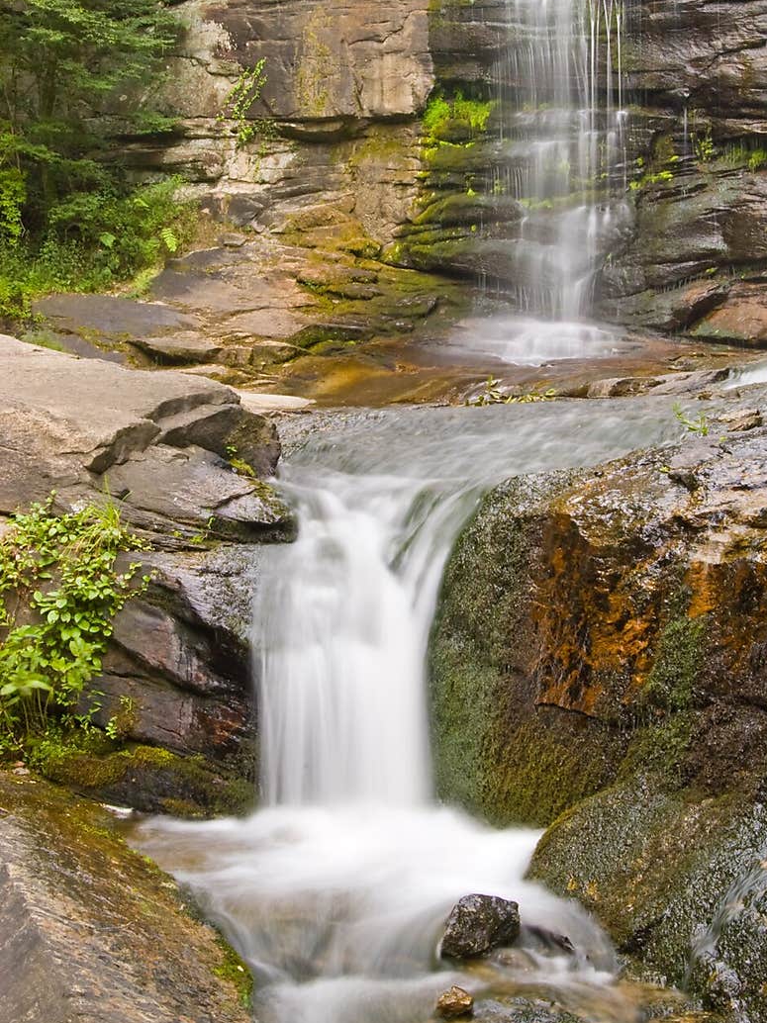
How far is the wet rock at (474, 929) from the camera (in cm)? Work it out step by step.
Endpoints: (443, 929), (520, 929)
Actual span ≈ 30.8 cm
Apparent span = 520 − 443 = 77 px
Focal length ≈ 1070 px
Distance from the camera = focal length × actual span ÷ apparent span = 1070 × 30.8 ÷ 77 = 428.0 cm
